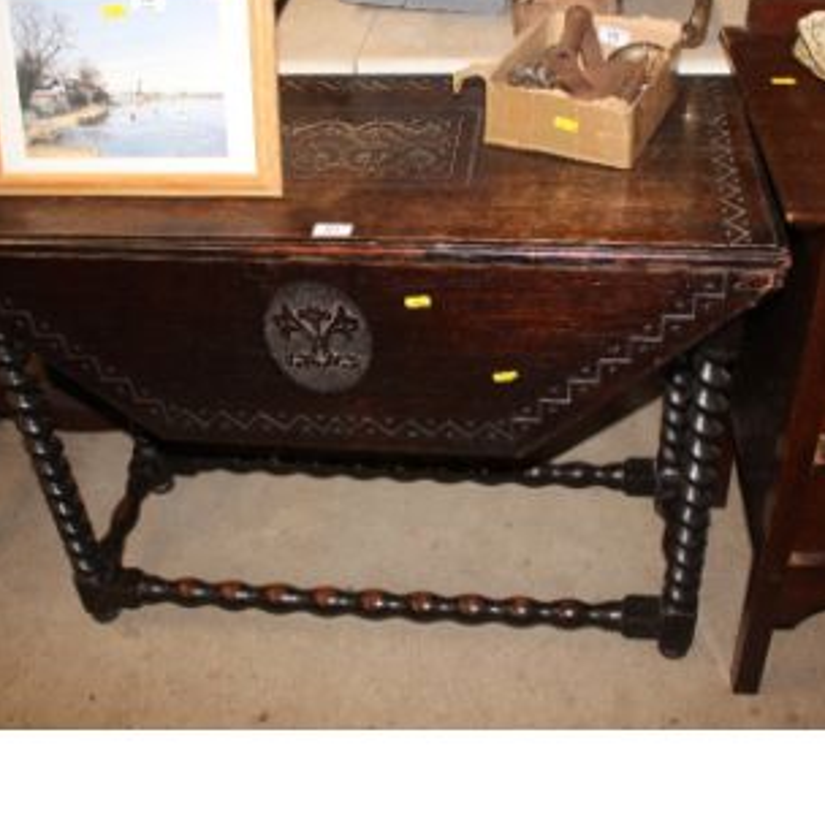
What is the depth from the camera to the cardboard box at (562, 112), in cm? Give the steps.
Opposite edges: (454, 87), (675, 87)
Real size across the view: about 35.9 cm
Size in pixels = 675 - 454 = 221 px
Focal length: about 1050 px
Distance = focal length * real size / size in pixels = 1050 * 35.9 / 221 = 170.6 cm
